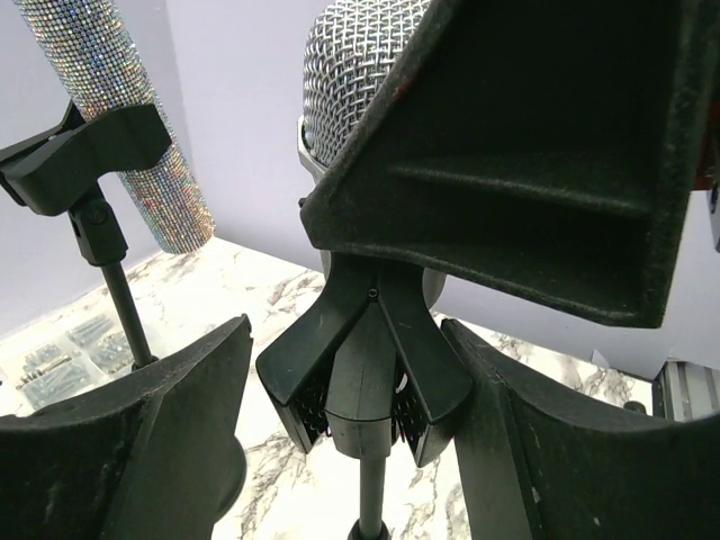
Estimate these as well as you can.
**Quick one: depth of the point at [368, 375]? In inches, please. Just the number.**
4.2

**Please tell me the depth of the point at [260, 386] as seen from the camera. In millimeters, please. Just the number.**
495

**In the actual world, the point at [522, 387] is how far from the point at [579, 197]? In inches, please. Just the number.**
1.6

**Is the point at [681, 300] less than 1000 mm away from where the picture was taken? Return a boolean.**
true

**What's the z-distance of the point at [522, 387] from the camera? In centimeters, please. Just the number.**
8.7

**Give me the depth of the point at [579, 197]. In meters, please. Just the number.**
0.064

